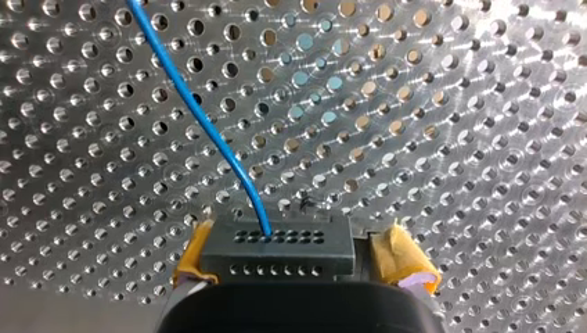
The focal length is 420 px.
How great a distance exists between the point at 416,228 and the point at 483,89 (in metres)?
0.094

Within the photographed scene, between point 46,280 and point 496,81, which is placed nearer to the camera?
point 496,81

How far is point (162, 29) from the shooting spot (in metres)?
0.233

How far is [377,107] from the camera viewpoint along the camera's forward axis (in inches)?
9.53

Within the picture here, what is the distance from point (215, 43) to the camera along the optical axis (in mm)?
233

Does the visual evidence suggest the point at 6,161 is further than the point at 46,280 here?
No

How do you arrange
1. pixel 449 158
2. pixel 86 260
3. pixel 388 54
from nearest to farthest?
1. pixel 388 54
2. pixel 449 158
3. pixel 86 260

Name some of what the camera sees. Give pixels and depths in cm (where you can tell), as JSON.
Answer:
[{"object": "perforated table", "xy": [449, 104], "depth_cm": 23.9}, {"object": "connector", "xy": [277, 249]}, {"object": "blue cable", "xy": [197, 115]}]

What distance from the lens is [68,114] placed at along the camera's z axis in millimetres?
253

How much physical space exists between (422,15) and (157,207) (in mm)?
197

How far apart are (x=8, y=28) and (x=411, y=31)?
22.5cm

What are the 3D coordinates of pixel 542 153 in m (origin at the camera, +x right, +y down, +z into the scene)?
(0.146, -0.015, 0.248)

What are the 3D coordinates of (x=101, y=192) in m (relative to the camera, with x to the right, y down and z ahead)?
(-0.126, 0.009, 0.272)

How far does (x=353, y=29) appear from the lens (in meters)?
0.227

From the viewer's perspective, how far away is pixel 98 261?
0.294 meters

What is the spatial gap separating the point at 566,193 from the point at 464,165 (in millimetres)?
66

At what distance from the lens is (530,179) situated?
254 millimetres

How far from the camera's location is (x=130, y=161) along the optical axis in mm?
263
